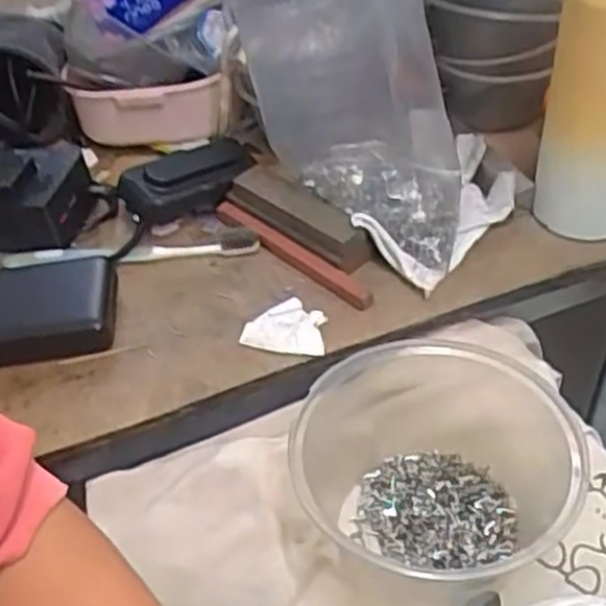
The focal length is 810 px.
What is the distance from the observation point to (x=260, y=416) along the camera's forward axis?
51.1 cm

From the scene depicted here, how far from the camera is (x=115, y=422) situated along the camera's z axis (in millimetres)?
483

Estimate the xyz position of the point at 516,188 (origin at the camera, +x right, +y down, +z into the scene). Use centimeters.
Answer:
(15.0, -8.0, 57.0)

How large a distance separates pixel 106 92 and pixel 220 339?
24.8 cm

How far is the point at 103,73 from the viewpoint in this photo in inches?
25.50

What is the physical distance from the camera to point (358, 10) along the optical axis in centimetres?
54.6

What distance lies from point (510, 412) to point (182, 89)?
356 mm

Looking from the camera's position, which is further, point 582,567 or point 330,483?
point 330,483

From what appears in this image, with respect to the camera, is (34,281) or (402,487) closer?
(402,487)

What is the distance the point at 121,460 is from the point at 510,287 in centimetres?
27.5

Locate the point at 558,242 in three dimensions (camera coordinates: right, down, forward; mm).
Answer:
(177, -42, 562)

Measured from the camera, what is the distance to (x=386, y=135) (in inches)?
22.48

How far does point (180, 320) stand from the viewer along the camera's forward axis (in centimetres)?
53.5

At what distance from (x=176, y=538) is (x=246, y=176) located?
0.265 meters

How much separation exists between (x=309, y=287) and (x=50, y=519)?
0.272 m

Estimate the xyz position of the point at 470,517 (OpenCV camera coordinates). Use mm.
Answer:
(94, 121, 451)

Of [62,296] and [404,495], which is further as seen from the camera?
[62,296]

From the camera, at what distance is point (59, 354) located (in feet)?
1.696

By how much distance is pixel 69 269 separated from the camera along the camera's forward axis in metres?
0.557

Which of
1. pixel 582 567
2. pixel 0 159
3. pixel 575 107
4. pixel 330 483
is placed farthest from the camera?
pixel 0 159

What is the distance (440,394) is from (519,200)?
16.2 cm

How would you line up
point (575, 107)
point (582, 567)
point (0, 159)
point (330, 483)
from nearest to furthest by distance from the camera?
point (582, 567) → point (330, 483) → point (575, 107) → point (0, 159)

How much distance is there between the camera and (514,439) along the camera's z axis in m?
0.483
